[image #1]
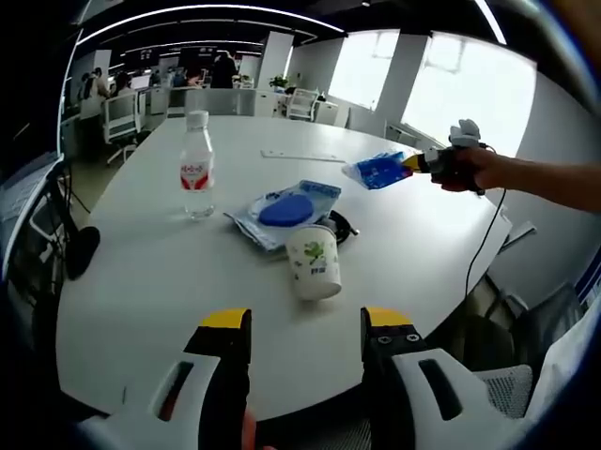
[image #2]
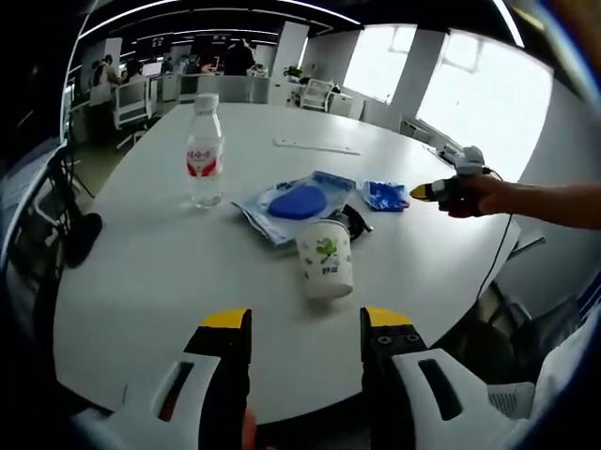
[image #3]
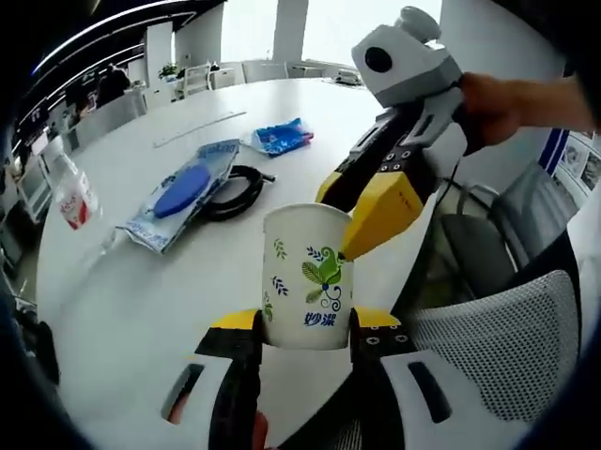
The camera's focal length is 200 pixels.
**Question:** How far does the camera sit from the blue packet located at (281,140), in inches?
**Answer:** 14.5

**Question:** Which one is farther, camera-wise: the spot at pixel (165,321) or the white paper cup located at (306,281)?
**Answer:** spot at pixel (165,321)

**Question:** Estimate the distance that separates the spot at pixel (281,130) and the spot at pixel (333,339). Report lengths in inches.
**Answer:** 15.3

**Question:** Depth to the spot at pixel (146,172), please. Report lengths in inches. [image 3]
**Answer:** 11.2

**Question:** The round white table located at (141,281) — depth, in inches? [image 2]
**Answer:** 6.7

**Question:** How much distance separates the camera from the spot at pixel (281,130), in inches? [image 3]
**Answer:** 14.8

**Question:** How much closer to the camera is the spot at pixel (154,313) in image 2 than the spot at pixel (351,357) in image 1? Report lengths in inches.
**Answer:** 1.4

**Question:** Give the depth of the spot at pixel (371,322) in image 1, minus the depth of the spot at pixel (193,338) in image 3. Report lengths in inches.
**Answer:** -1.9

